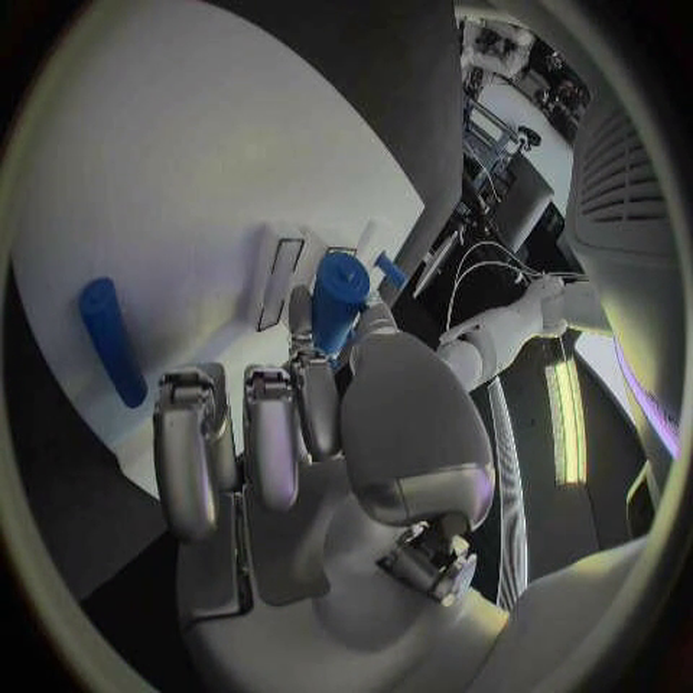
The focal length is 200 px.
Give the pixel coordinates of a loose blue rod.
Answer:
(110, 342)

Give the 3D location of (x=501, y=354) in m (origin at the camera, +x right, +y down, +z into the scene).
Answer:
(0.322, 0.013, 0.314)

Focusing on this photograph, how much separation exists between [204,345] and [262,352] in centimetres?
6.4

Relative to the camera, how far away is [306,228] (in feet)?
0.36

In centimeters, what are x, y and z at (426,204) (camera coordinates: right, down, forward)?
(13.6, -18.2, 26.4)

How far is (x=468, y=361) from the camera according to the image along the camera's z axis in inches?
11.92

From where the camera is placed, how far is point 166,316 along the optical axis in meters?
0.07

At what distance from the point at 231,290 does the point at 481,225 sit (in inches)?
30.98

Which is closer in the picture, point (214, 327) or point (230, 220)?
point (230, 220)

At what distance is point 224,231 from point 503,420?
10.449 ft

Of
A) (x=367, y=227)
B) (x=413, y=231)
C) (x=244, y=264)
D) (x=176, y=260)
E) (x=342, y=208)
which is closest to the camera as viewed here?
(x=176, y=260)

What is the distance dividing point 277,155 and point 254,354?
0.12m

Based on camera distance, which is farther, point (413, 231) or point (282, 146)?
point (413, 231)

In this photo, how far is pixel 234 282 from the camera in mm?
93

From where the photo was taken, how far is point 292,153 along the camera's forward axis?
0.07 metres

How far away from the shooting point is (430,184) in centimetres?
22.2

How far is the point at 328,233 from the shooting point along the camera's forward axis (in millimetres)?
131

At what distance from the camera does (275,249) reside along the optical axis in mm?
90
